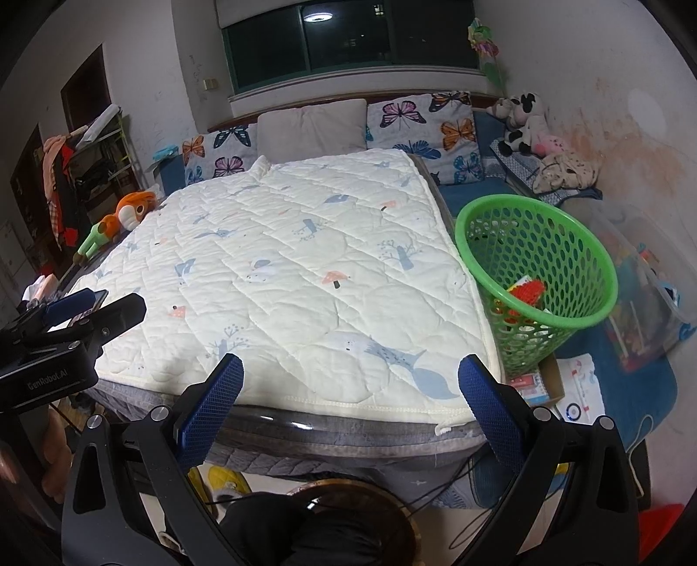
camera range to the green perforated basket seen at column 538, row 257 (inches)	16
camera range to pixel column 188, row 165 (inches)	50
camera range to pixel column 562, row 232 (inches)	14
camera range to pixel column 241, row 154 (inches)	49
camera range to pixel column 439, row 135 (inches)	43
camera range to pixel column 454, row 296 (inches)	10
